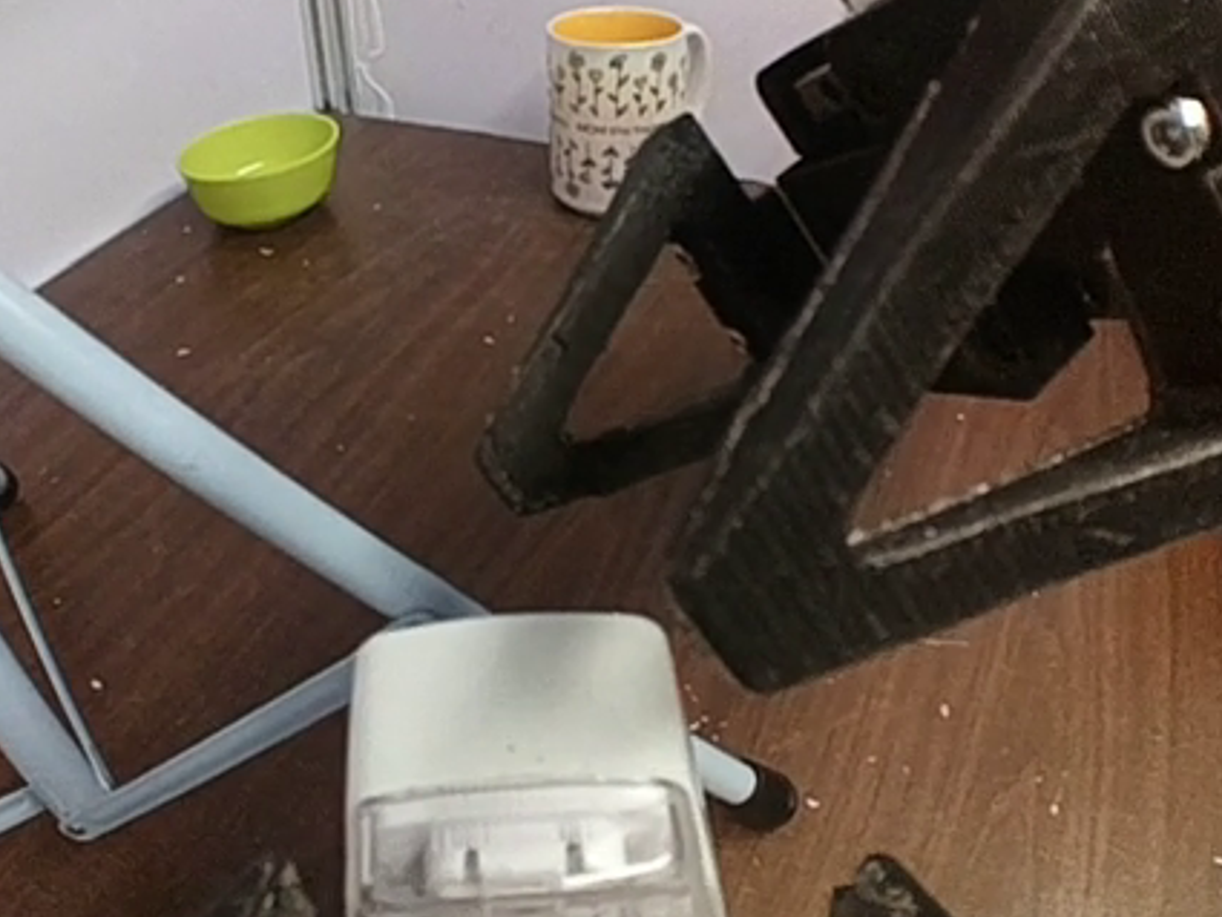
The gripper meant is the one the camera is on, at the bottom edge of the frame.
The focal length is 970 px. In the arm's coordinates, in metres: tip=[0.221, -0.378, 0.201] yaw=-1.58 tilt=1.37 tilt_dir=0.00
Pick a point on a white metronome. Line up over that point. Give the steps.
White metronome: pixel (533, 898)
Spot straight below the gripper: (572, 911)
Error right in the image ≈ -0.004 m
Error up in the image ≈ 0.000 m
Image right, in the arm's axes = (cos(yaw), sin(yaw)) = (cos(-1.58), sin(-1.58)) = (-0.009, -1.000)
Image up, in the arm's axes = (-sin(yaw), cos(yaw)) = (1.000, -0.009)
Move = error right × image right + error up × image up = -0.004 × (-0.009, -1.000) + 0.000 × (1.000, -0.009) = (0.000, 0.004) m
Goal = tip + move = (0.221, -0.378) + (0.000, 0.004) = (0.221, -0.374) m
Length of the move = √(0.000² + 0.004²) = 0.004 m
Lined up before moving (within 0.02 m)? 0.004 < 0.02, so yes
